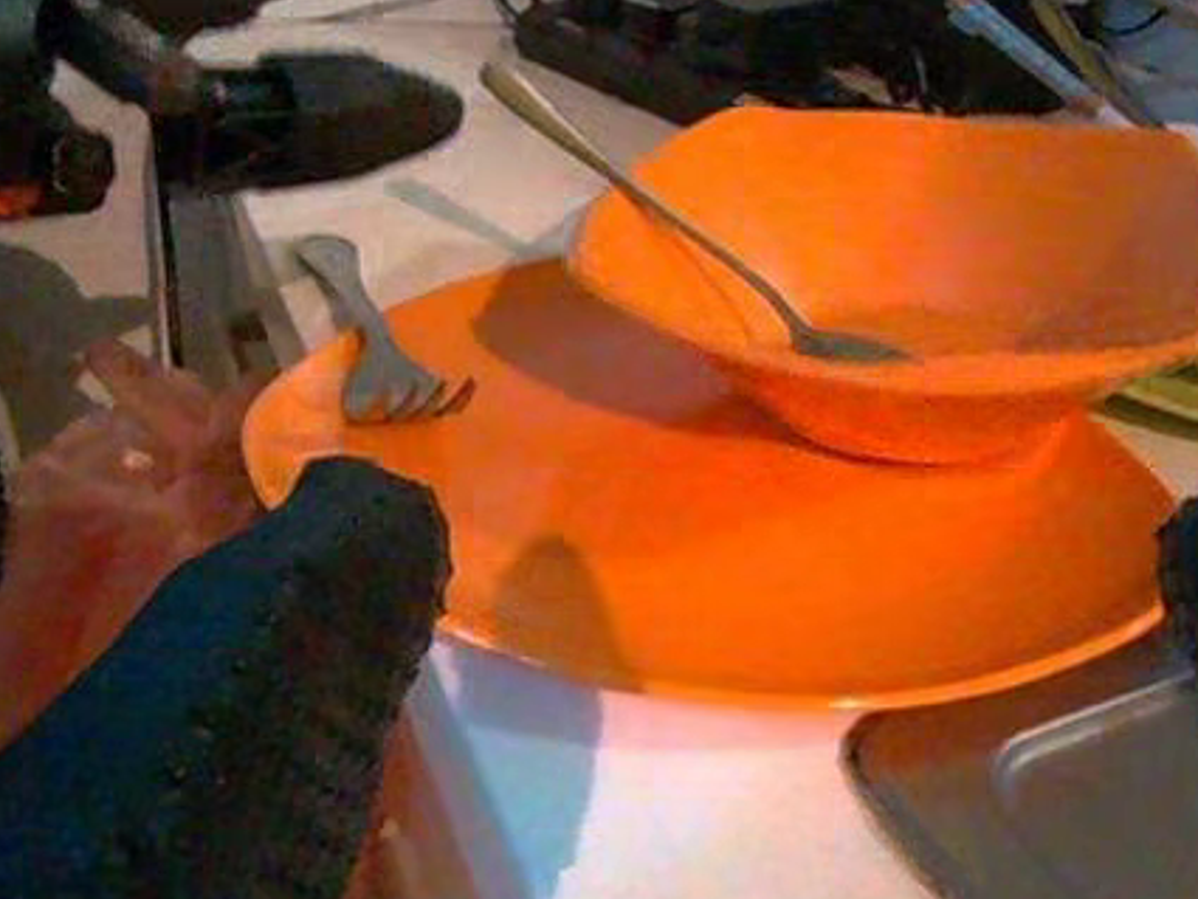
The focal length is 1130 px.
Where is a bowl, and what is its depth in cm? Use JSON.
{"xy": [1047, 266], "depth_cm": 34.7}
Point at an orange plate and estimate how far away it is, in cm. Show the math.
Pixel: (652, 542)
Edge pixels: (274, 386), (1136, 633)
Size in the image = √((1136 − 274)² + (633 − 386)²) = 897 px
Actual size ≈ 20.8 cm
Depth = focal length × actual size / size in the image = 1130 × 20.8 / 897 = 26.2 cm
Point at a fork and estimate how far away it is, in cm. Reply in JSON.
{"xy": [390, 387], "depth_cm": 28.8}
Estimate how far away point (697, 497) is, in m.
0.279
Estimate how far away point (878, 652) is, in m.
0.236
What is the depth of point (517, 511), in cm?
26.6
